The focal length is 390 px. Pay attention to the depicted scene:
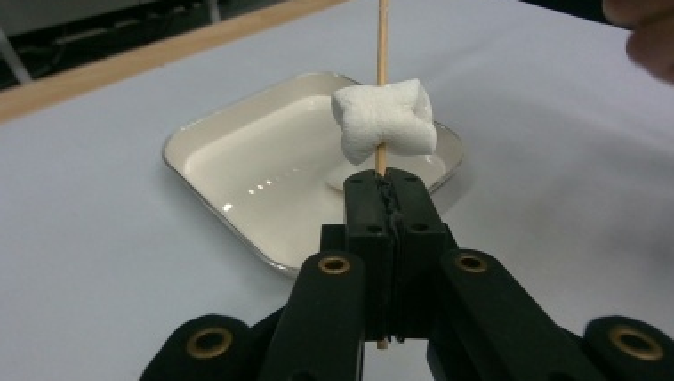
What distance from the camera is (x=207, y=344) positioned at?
0.193 feet

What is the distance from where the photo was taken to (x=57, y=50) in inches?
65.53

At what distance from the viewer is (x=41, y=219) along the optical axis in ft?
0.740

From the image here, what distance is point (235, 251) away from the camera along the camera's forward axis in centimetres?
20.9

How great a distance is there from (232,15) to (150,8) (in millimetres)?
397

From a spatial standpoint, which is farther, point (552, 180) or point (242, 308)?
point (552, 180)

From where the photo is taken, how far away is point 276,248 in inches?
8.20

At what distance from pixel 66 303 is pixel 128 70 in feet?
0.926

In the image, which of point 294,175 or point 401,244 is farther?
point 294,175

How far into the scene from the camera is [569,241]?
0.213m

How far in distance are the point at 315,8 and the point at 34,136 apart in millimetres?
356

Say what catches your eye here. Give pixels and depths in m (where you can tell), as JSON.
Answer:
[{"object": "white plate", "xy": [235, 155], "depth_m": 0.262}, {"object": "white marshmallow", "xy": [385, 121], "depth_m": 0.114}, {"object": "thin wooden skewer", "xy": [383, 32]}]

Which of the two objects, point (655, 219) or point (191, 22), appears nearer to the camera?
point (655, 219)

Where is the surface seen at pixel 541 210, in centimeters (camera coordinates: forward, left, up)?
(22.9, -12.3, -1.2)

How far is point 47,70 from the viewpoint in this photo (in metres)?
1.535

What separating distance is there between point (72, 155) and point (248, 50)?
0.608 ft

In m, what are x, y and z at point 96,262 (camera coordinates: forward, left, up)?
(0.204, 0.126, -0.038)

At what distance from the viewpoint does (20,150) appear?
27.1 centimetres
